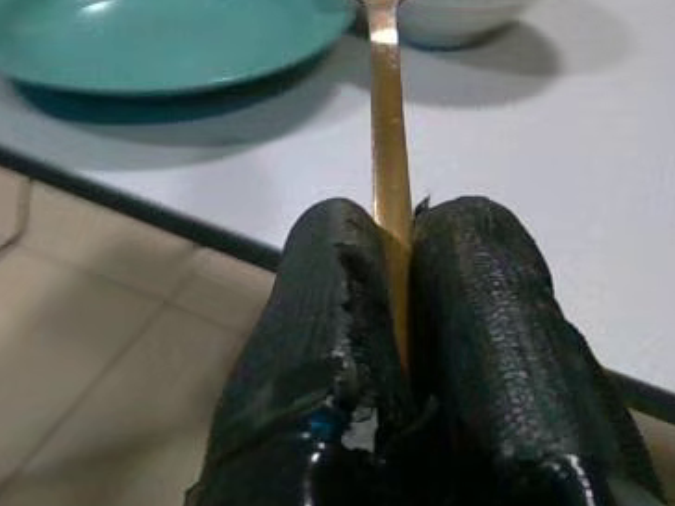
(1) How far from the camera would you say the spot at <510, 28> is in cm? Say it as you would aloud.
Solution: forty-five centimetres
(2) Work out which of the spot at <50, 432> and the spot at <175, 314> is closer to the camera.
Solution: the spot at <50, 432>
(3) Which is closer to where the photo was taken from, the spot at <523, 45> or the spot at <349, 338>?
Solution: the spot at <349, 338>
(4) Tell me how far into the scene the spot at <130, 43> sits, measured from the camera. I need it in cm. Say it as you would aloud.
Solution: forty centimetres
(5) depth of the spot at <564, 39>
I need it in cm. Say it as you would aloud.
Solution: forty-four centimetres
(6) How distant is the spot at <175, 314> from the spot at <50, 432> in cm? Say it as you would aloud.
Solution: twenty-two centimetres
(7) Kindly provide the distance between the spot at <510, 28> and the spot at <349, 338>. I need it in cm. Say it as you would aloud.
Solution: forty-two centimetres
